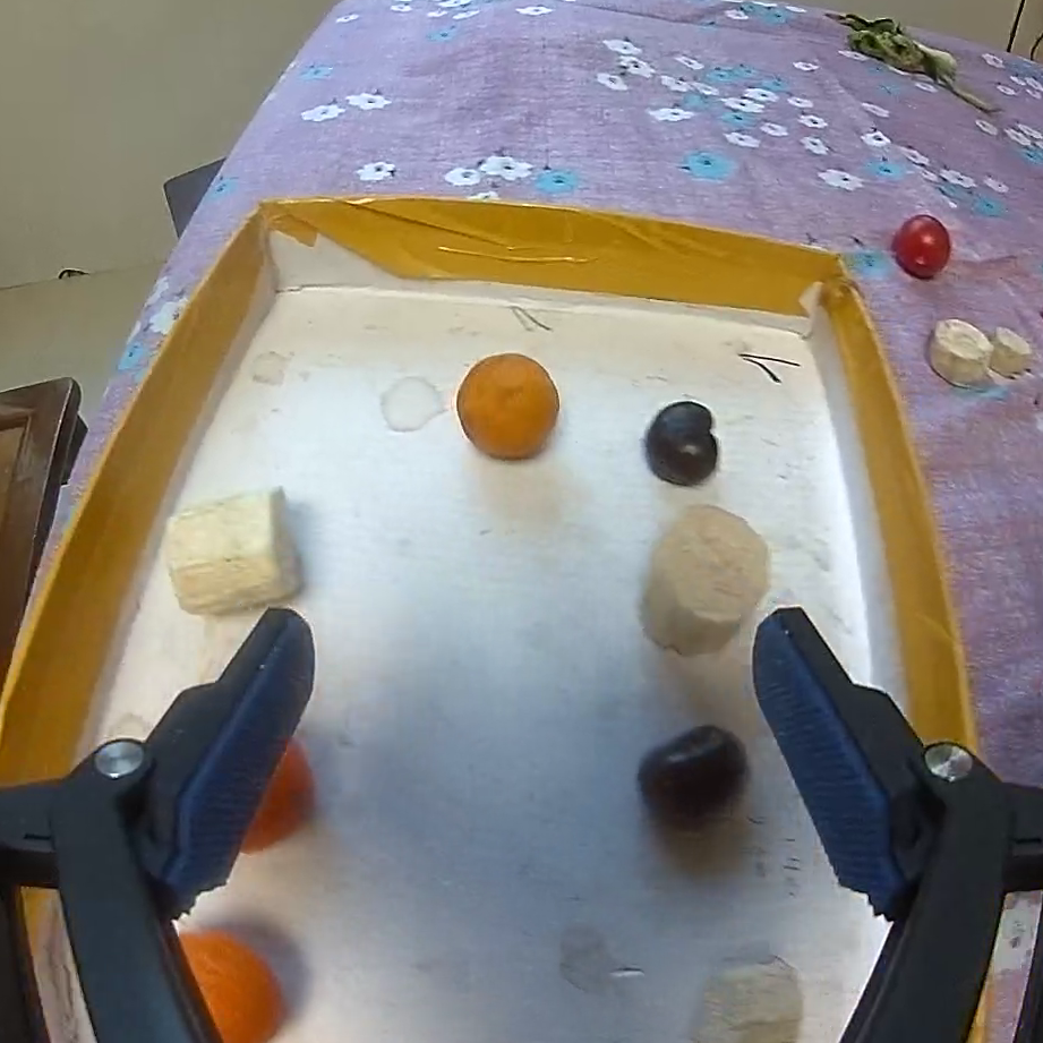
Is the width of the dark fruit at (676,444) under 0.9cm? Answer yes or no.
No
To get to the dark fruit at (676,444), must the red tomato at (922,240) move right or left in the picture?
Left
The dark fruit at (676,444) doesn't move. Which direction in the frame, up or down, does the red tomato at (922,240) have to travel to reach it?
Down
